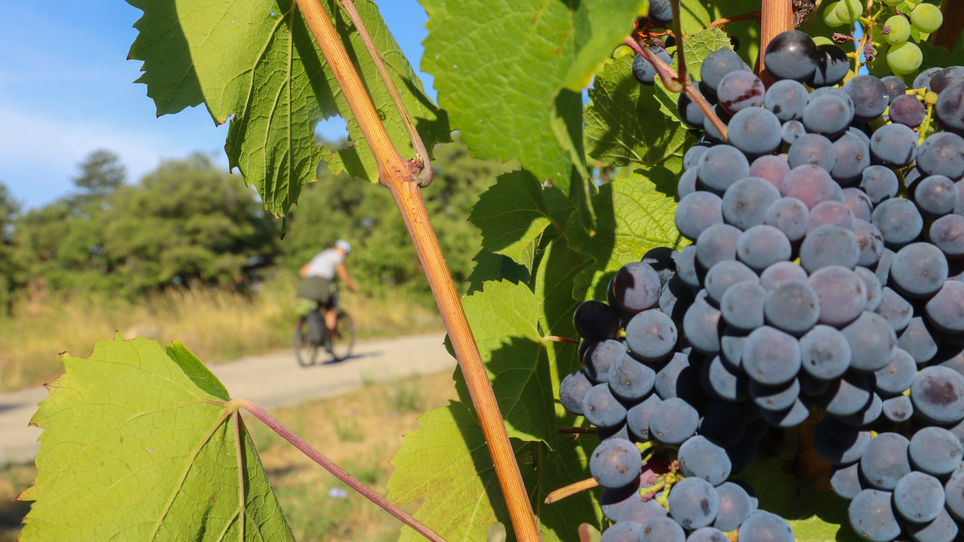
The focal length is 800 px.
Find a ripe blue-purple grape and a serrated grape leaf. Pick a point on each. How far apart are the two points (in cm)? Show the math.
Ripe blue-purple grape: at (703, 325), depth ≈ 19.4 cm
Serrated grape leaf: at (144, 453), depth ≈ 26.7 cm
Gap across the image ≈ 17.3 cm
Depth gap = 26.7 - 19.4 = 7.3 cm
Straight-line distance = sqrt(gap across the image^2 + depth gap^2) = sqrt(17.3^2 + 7.3^2) = 18.8 cm
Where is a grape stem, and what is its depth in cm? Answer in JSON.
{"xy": [674, 83], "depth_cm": 20.4}
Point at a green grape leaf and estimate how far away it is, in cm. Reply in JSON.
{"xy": [514, 358], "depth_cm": 28.1}
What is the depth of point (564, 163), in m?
0.187
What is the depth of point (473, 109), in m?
0.199
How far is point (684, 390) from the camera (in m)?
0.214
